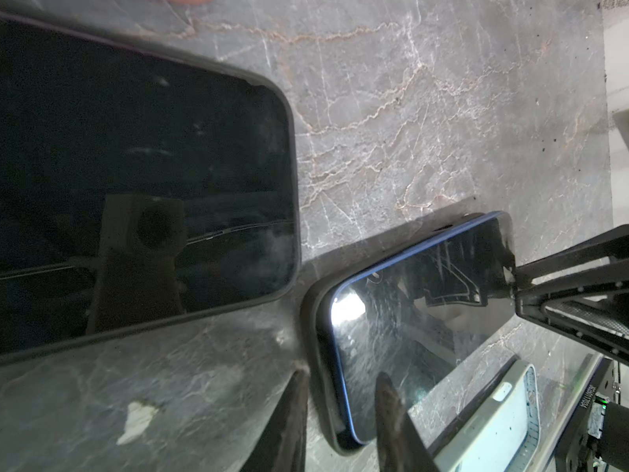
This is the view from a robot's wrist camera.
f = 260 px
Camera view: the black phone case at [309, 327] left or right of the gripper? left
What's the remaining forward stroke to the black phone case at [309, 327]? ~0.7 inches
